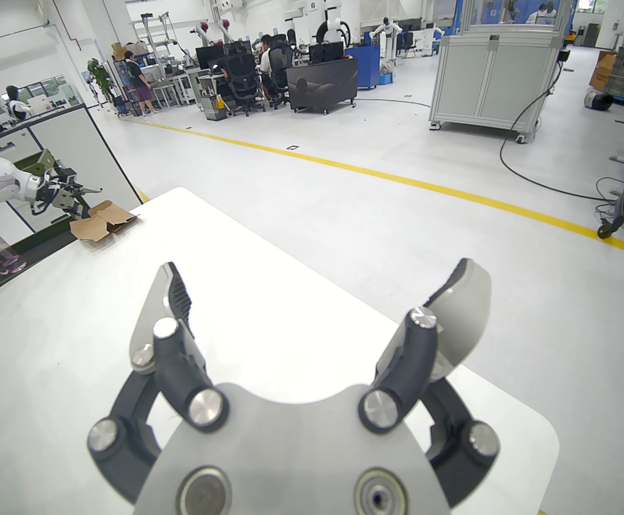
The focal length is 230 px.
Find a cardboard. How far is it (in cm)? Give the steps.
Pixel: (107, 219)
Edges: (77, 237), (121, 208)
Size in the image = sqrt((121 - 77)**2 + (237 - 208)**2) = 53 px
True size ~ 13.2 cm
Depth = focal length * true size / size in the image = 230 * 13.2 / 53 = 57.3 cm
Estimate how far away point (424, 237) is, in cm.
132.3
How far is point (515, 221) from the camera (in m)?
1.306
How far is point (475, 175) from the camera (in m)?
1.723
